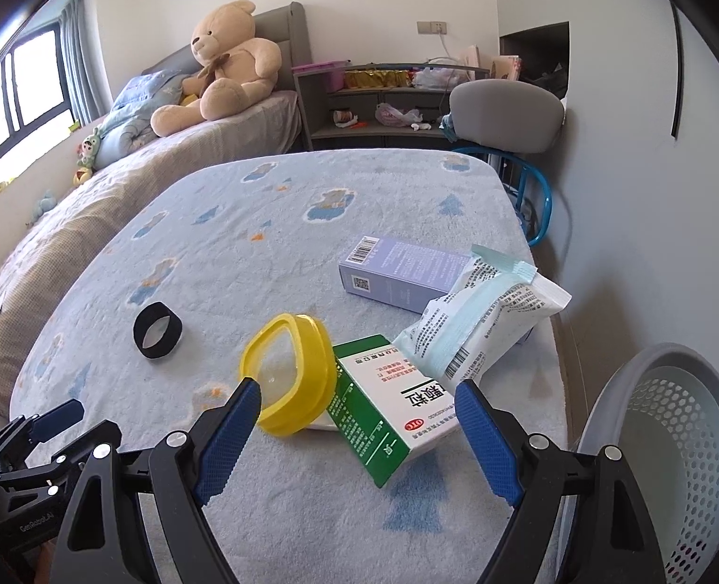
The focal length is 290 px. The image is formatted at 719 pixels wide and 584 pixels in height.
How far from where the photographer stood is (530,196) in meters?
0.974

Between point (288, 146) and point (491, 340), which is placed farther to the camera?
point (288, 146)

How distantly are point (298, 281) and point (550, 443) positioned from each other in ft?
0.764

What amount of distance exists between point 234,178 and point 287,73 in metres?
1.350

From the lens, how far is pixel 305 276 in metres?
0.264

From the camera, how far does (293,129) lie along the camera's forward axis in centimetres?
134.1

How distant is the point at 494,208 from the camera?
1.052 feet

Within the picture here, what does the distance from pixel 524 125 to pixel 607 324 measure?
0.589 metres

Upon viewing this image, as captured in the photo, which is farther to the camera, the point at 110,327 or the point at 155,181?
the point at 155,181

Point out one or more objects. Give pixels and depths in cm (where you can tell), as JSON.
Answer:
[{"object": "white basket", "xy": [665, 442]}, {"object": "yellow lid", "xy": [290, 374]}, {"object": "packet", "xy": [481, 324], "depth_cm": 15.0}, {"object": "purple box", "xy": [401, 272], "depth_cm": 20.7}]

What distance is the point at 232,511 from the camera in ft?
0.406

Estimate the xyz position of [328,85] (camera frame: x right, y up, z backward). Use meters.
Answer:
(-0.164, 1.104, -1.246)

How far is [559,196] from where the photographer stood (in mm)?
723

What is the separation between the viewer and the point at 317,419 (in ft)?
0.503

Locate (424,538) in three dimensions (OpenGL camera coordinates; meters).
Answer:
(0.035, -0.130, -0.109)

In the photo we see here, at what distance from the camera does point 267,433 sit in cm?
16.2

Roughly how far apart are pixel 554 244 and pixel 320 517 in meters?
0.968

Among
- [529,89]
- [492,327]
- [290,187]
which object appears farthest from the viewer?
[529,89]
